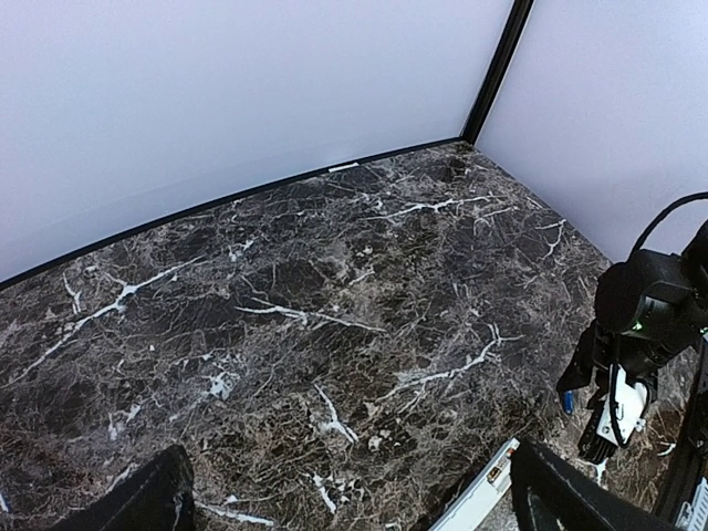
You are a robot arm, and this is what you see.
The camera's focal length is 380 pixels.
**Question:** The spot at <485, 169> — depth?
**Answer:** 742 mm

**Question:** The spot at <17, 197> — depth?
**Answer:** 324 mm

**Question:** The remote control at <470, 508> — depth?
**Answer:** 282 mm

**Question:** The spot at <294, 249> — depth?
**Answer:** 484 mm

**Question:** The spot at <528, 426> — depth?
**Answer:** 372 mm

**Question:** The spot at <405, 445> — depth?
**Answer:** 340 mm

